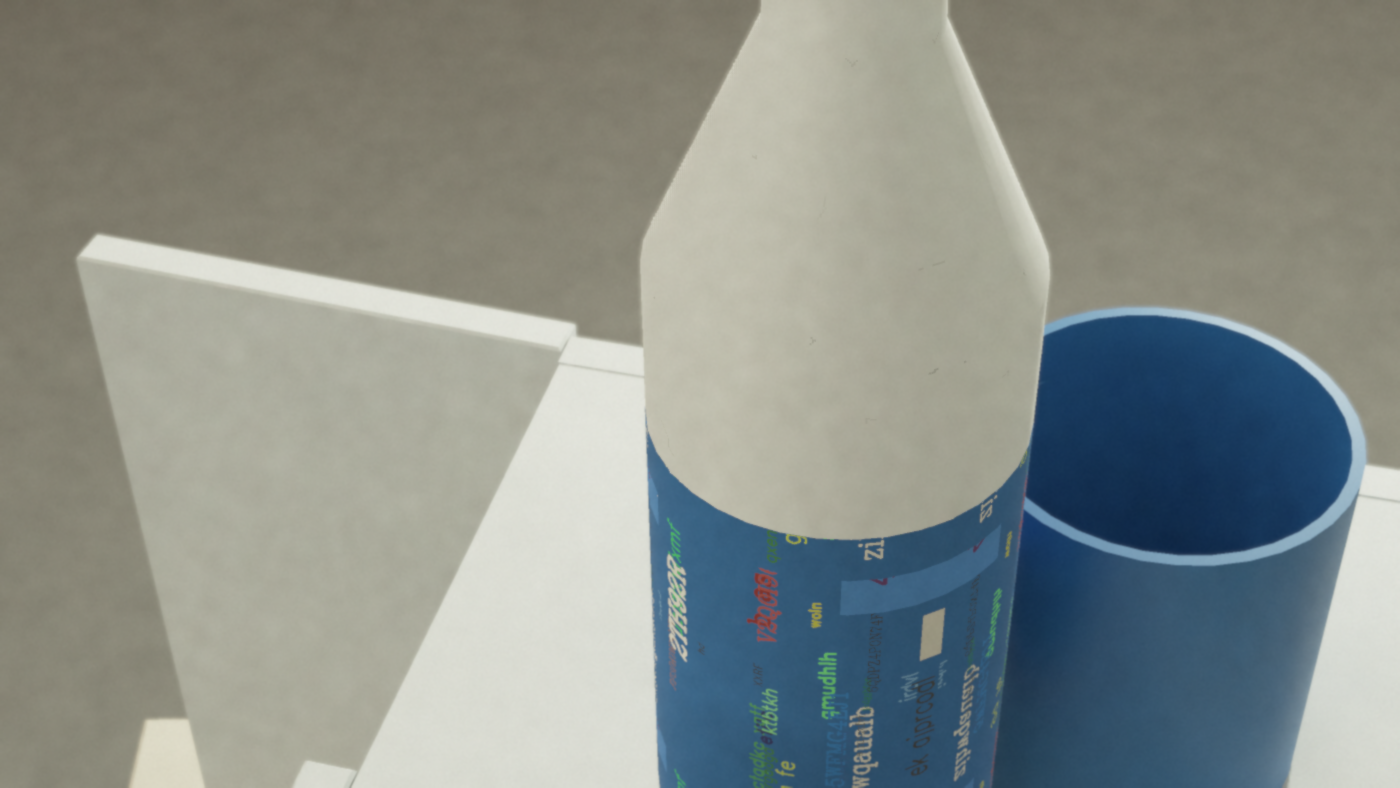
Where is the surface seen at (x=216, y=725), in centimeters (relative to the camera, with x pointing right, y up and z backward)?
(-19.0, -13.0, -86.9)

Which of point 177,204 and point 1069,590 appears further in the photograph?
point 177,204

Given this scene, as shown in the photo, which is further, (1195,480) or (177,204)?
(177,204)

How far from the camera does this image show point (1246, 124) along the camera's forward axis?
8.680 ft

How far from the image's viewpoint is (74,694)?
197.5 centimetres

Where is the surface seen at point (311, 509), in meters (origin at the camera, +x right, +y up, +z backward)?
(-0.135, -0.040, -0.769)

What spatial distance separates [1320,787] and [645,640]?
0.580ft

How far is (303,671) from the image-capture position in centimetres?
82.9

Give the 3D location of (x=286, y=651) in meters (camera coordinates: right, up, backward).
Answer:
(-0.154, -0.096, -0.825)

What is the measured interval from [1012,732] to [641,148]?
2.131 m

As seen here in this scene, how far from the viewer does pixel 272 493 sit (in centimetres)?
76.9

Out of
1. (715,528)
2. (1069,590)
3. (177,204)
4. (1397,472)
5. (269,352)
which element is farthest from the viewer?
(177,204)

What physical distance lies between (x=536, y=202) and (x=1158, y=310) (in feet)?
6.677

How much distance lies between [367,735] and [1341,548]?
1.476ft

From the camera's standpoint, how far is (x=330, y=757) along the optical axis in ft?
2.819

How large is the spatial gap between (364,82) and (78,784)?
43.86 inches

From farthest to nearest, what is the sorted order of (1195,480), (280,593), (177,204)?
(177,204), (280,593), (1195,480)

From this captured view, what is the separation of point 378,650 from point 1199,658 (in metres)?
0.393

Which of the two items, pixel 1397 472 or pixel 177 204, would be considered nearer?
pixel 1397 472

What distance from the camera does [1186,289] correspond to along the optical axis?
7.886 ft

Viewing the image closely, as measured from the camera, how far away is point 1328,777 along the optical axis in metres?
0.553

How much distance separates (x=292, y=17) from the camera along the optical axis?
285.8 cm

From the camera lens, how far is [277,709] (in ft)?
2.787
